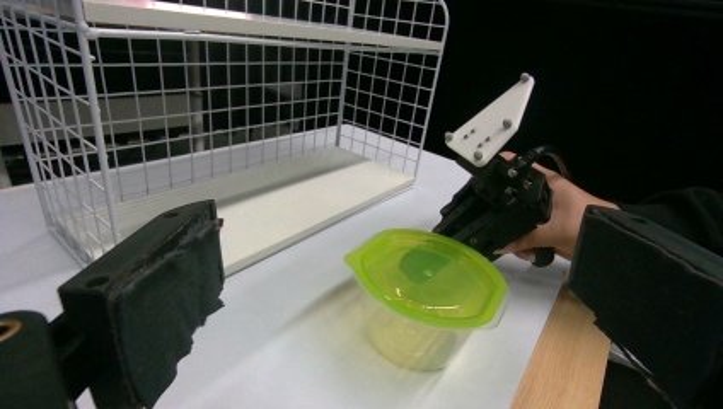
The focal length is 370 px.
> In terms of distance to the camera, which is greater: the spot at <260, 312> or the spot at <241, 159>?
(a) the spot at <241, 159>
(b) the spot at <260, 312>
(a) the spot at <241, 159>
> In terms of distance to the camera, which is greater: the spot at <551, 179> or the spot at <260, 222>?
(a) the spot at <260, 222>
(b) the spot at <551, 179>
(a) the spot at <260, 222>
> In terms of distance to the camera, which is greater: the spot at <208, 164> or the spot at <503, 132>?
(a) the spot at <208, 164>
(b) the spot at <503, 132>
(a) the spot at <208, 164>
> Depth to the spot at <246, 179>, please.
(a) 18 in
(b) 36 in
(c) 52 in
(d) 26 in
(a) 18 in
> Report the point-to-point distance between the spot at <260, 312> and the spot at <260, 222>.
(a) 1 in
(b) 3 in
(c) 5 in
(c) 5 in
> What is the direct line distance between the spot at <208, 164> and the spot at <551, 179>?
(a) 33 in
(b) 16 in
(b) 16 in
